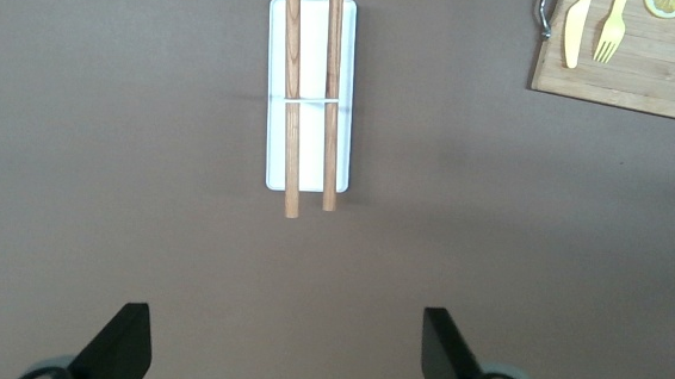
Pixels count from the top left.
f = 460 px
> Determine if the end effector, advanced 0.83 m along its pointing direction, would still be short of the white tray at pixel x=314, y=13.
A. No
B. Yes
A
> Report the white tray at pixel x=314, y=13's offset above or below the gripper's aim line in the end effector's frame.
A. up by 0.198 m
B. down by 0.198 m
A
